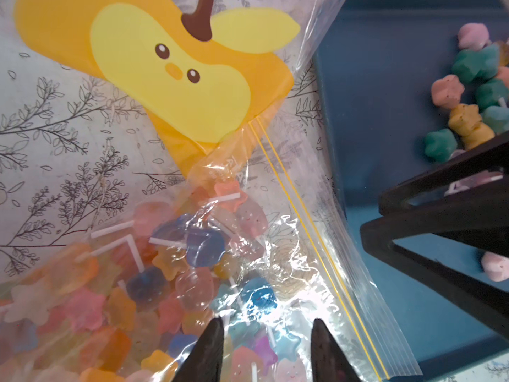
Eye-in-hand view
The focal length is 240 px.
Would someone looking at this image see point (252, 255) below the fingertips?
No.
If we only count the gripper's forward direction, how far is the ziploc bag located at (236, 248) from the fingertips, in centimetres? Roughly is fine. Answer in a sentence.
The gripper's remaining advance to be level with the ziploc bag located at (236, 248) is 6 centimetres.
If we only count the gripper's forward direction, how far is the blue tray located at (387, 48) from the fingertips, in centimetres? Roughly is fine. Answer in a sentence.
The gripper's remaining advance to be level with the blue tray located at (387, 48) is 15 centimetres.
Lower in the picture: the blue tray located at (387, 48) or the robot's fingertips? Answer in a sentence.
In the picture, the robot's fingertips appear lower than the blue tray located at (387, 48).
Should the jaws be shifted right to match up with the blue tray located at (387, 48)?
yes
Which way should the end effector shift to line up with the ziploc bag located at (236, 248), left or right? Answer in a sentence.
Compared with the jaws, the ziploc bag located at (236, 248) is off to the left.
